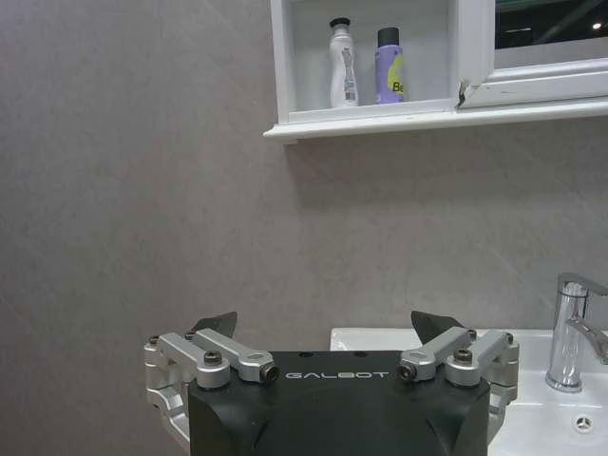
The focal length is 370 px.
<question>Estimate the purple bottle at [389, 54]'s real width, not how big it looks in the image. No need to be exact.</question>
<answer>4 cm</answer>
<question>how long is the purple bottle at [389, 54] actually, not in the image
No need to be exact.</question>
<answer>12 cm</answer>
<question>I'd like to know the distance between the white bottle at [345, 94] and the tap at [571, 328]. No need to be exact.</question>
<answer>51 cm</answer>
